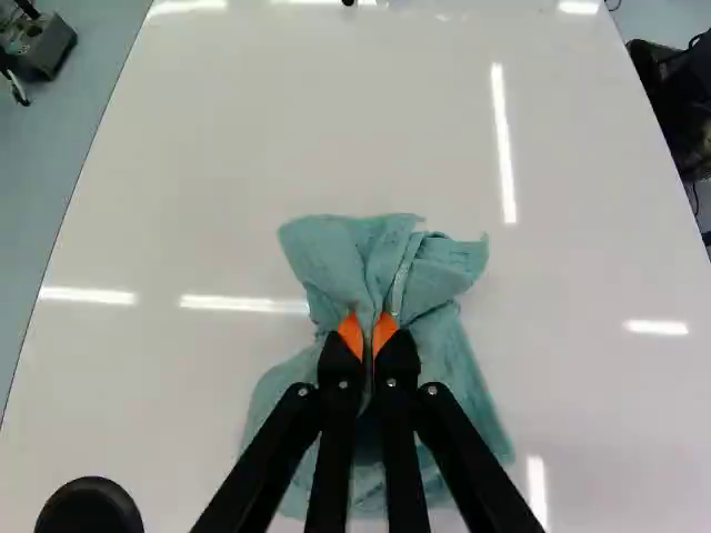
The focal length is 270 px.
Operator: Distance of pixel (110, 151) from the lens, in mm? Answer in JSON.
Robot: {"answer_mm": 262}
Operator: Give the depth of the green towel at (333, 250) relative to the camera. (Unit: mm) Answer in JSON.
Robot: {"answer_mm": 191}
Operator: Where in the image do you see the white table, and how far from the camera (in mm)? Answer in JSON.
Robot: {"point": [600, 422], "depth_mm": 190}
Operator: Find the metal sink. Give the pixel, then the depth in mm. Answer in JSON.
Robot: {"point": null, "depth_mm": null}
